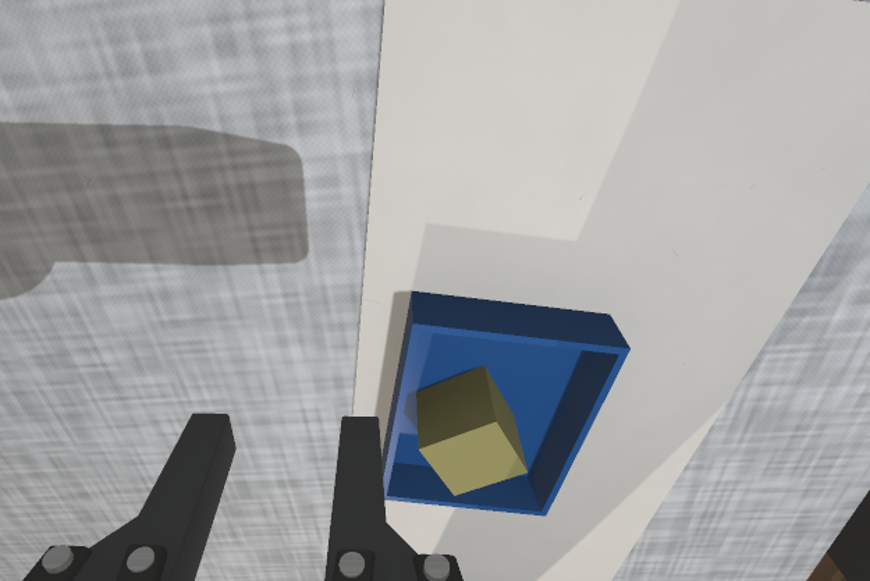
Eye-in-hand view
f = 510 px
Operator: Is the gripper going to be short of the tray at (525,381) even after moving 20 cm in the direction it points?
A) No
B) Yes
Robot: A
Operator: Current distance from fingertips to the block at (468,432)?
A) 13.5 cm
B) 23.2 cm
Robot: A
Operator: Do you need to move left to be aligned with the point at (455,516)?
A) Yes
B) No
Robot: B
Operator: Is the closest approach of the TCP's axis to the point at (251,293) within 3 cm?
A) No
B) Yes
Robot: A
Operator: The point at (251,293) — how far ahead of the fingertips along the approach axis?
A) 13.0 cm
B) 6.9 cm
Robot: A
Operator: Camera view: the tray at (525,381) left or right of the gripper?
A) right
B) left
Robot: A
